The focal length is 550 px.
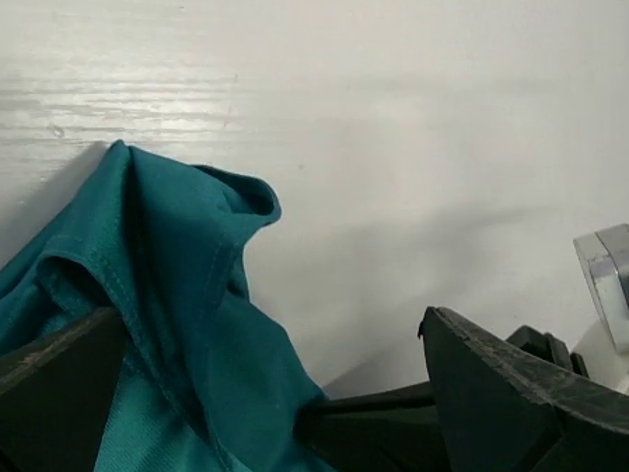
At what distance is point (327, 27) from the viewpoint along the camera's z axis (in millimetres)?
261

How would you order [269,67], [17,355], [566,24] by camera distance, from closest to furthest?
[17,355] < [269,67] < [566,24]

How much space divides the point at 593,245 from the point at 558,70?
0.226 metres

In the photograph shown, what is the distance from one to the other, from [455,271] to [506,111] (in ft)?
0.363

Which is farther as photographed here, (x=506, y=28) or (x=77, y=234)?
(x=506, y=28)

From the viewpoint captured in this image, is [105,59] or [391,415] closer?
[105,59]

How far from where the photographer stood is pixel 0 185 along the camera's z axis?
0.178 meters

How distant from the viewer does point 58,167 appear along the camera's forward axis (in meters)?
0.190

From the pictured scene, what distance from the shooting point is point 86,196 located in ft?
0.604

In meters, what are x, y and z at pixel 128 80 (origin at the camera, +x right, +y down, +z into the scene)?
(-0.069, -0.058, 0.202)

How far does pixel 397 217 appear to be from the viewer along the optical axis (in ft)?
1.020

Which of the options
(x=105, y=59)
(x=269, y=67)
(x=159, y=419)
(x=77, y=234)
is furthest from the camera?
(x=269, y=67)

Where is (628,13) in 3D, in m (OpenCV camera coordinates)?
(0.258, -0.183, 0.464)

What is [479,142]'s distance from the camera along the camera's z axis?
353 millimetres

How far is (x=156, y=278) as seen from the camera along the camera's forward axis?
202 millimetres

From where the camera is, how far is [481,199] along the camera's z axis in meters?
0.363

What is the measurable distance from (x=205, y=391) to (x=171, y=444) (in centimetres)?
3.1

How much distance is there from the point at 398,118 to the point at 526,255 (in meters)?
0.174

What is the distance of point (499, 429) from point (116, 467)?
0.551 feet

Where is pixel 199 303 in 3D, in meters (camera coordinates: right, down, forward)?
(-0.040, 0.023, 0.188)

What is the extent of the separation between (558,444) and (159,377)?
166mm

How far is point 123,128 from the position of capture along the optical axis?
0.203m

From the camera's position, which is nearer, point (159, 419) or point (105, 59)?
point (105, 59)
